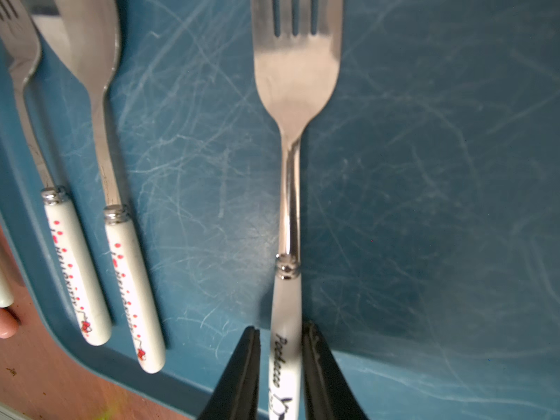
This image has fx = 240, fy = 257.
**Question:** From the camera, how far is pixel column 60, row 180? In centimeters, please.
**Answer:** Around 11.0 cm

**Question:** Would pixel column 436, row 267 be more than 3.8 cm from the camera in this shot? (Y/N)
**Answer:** Y

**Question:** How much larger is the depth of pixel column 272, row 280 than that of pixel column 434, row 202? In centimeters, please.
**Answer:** Around 2.5 cm

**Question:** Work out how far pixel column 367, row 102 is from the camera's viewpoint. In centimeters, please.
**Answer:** Around 6.4 cm

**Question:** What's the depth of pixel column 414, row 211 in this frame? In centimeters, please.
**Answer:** Around 7.0 cm

